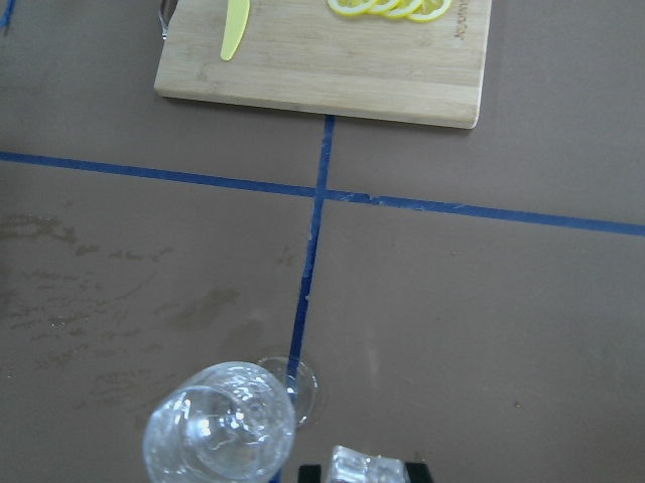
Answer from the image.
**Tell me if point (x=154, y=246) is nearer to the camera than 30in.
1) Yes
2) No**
1

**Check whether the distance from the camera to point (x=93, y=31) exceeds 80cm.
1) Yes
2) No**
2

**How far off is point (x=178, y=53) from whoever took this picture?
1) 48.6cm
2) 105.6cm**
1

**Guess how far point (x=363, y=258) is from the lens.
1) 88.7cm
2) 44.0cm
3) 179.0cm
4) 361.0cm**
2

